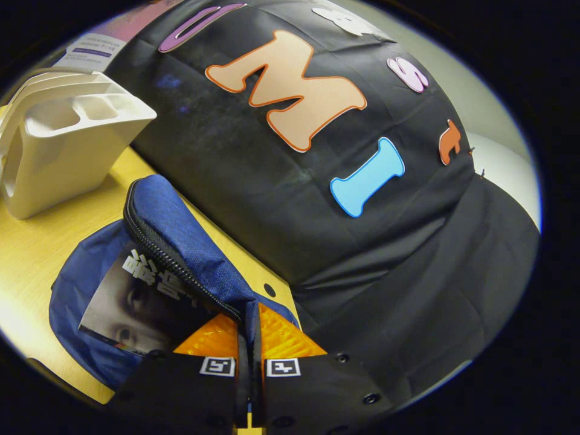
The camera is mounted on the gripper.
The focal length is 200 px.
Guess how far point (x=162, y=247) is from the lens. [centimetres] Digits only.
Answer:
9.1
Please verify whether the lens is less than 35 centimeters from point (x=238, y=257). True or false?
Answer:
False
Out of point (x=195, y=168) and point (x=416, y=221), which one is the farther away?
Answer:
point (x=416, y=221)
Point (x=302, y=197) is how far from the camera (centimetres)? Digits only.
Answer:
57.1
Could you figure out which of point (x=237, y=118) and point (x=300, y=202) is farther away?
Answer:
point (x=300, y=202)
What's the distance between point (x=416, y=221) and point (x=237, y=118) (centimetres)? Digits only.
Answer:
80.3
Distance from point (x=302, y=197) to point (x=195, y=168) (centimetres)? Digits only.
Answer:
32.9
